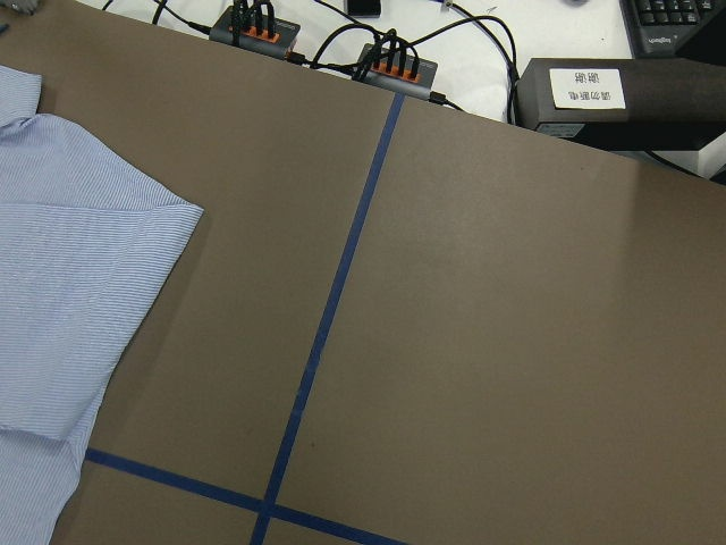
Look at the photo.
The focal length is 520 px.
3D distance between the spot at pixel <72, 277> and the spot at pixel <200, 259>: 4.4 in.
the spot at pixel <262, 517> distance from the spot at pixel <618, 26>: 28.1 in.
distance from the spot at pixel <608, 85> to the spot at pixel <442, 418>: 16.1 in.
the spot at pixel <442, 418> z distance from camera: 17.7 in.
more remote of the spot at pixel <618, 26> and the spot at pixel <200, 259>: The spot at pixel <618, 26>.
